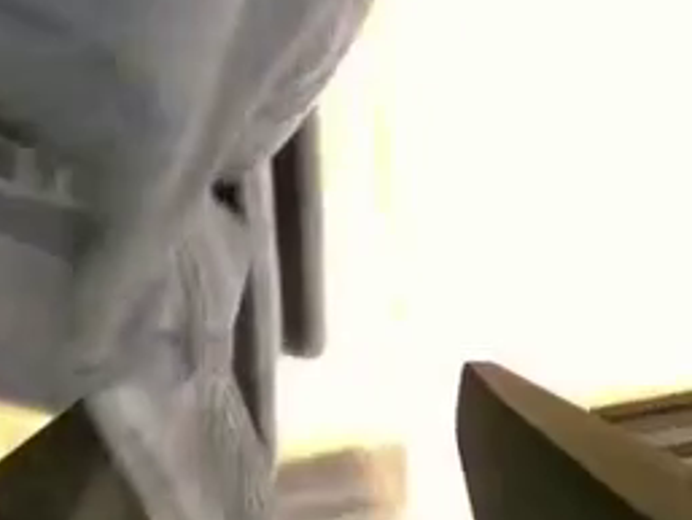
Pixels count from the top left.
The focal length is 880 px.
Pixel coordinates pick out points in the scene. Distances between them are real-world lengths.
Work out how far the point at (x=397, y=311) is from the point at (x=507, y=214).
Answer:
roughly 5 cm
Work out how far the point at (x=483, y=230) is from the point at (x=577, y=52).
Answer:
roughly 7 cm
Work out how far the point at (x=582, y=189) is from the point at (x=647, y=346).
Answer:
roughly 7 cm
How far is the point at (x=483, y=230) from me, looking through this camera?
Answer:
roughly 32 cm
